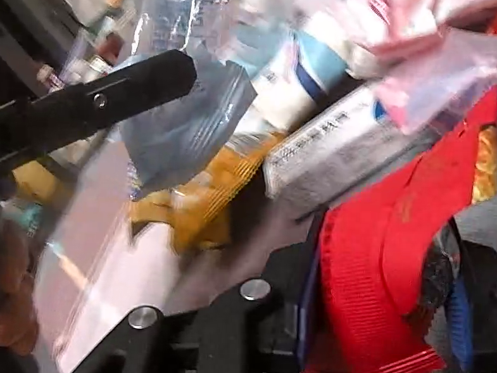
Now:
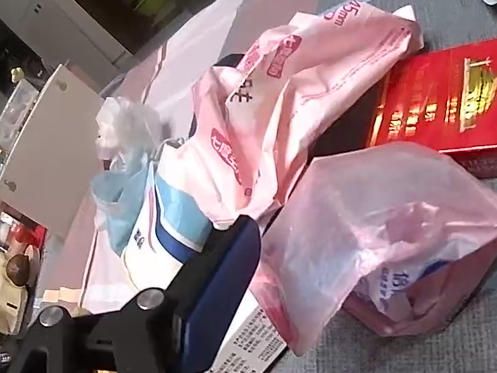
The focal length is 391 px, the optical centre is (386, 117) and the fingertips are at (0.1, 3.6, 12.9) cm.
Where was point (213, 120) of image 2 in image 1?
out of view
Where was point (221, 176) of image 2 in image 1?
[371, 27]
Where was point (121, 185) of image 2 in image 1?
[257, 38]
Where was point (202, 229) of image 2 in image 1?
[336, 76]
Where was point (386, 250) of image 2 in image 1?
[493, 69]
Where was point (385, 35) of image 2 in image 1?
out of view
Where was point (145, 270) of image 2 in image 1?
[275, 100]
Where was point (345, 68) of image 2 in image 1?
out of view
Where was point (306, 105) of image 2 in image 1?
out of view
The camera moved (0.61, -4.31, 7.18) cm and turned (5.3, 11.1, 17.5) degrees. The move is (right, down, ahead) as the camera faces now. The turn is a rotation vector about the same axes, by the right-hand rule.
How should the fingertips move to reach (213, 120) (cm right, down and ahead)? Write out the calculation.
Same point in image 1: out of view, so can't triangulate
Depth by eye ≈ 15.8 cm
Right of the camera ≈ -7.6 cm
Down from the camera ≈ 0.1 cm
Offset = (right, down, depth) - fingertips = (-7.6, 0.1, 15.8) - (0.1, 3.6, 12.9) = (-7.7, -3.5, 2.9) cm
Between the fingers? no
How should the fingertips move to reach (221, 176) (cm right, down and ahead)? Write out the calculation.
Same point in image 1: (371, 27)
Lens distortion: too large to triangulate
Depth by eye ≈ 15.3 cm
Right of the camera ≈ -7.0 cm
Down from the camera ≈ 2.5 cm
Offset = (right, down, depth) - fingertips = (-7.0, 2.5, 15.3) - (0.1, 3.6, 12.9) = (-7.1, -1.1, 2.4) cm
Between the fingers? no
